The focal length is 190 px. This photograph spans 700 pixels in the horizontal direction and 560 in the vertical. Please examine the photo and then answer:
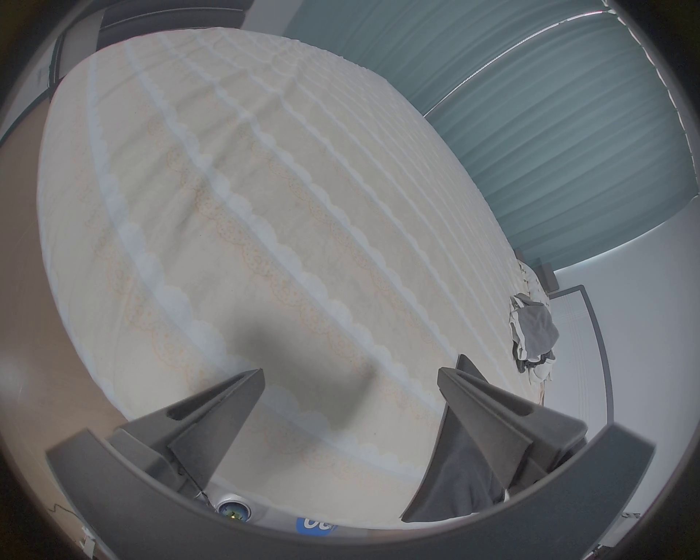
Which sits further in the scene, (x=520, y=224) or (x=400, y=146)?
(x=520, y=224)

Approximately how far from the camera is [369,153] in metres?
0.26

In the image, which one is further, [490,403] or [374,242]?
[374,242]

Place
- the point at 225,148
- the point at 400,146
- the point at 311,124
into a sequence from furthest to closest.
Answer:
the point at 400,146 → the point at 311,124 → the point at 225,148

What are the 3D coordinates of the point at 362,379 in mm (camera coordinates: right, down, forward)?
(10, 78, 139)

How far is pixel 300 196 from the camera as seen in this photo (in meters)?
0.16

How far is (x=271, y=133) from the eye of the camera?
164 millimetres

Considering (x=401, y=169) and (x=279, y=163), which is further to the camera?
(x=401, y=169)

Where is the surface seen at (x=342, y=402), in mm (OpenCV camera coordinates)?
(-5, 89, 123)

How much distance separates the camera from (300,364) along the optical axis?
0.12 m

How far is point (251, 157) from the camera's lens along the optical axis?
142mm

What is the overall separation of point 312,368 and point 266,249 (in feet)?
0.29

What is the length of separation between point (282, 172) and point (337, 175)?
2.65 inches

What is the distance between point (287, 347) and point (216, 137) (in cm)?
19.4

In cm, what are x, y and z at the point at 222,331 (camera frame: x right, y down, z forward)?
(-7.4, 3.0, 9.6)

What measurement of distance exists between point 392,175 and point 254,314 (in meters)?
0.28

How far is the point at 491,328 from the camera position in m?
0.34

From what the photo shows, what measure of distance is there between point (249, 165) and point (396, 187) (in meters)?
0.21

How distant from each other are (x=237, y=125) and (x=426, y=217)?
0.956ft

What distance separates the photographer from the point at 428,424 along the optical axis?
0.533 ft

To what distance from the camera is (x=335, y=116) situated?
0.25 metres

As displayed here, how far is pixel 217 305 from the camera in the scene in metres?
0.10

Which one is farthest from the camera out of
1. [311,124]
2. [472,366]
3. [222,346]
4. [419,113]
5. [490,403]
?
[419,113]
